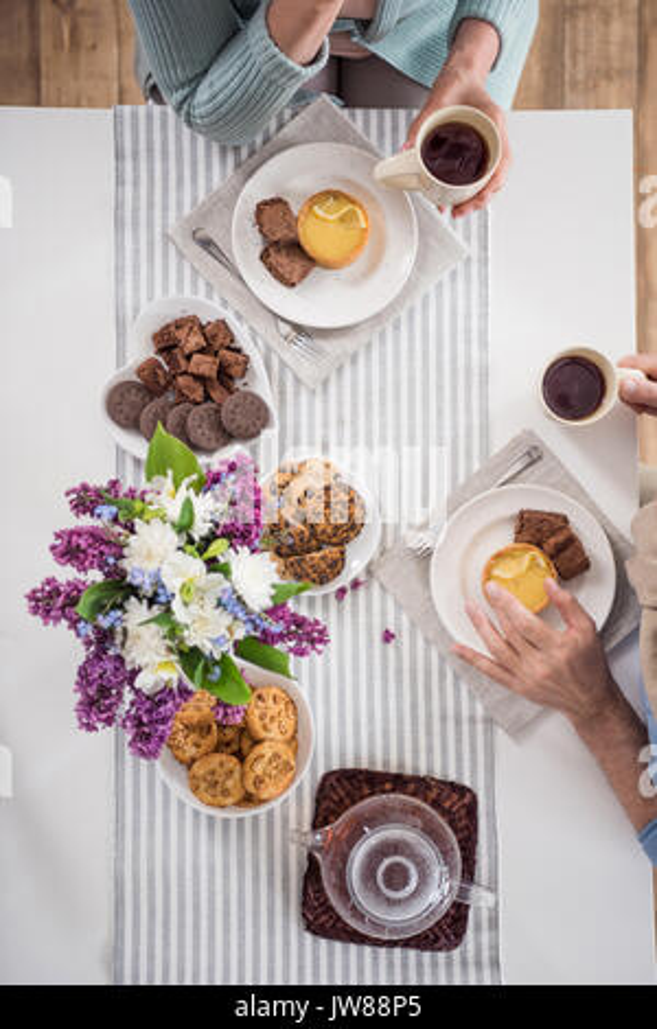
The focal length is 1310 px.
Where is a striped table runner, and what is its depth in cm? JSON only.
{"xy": [358, 679], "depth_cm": 144.8}
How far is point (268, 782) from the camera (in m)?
1.35
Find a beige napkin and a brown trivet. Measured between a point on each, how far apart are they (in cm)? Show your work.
Beige napkin: at (419, 592), depth ≈ 144.4 cm
Brown trivet: at (412, 787), depth ≈ 143.1 cm
Offset across the image ≈ 21.2 cm
Depth offset = 144.4 - 143.1 = 1.3 cm
Distance = √(offset across the image² + depth offset²) = √(21.2² + 1.3²) = 21.2 cm
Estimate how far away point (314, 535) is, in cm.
138.7
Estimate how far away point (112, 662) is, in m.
1.12
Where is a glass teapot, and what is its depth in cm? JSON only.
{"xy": [390, 868], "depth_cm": 136.5}
